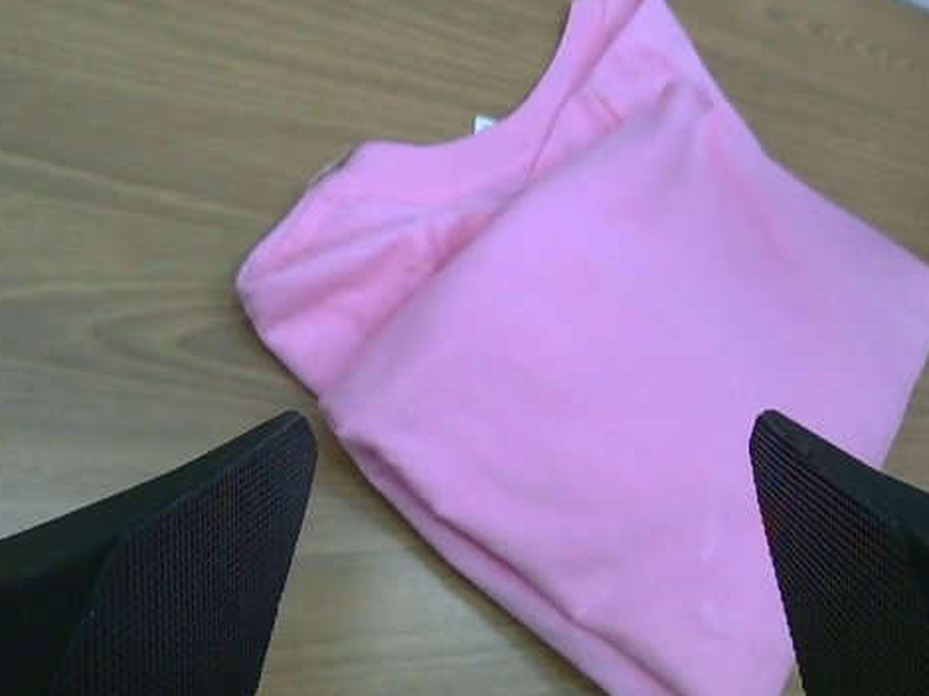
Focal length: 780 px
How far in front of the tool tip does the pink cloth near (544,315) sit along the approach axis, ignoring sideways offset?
10.0 centimetres

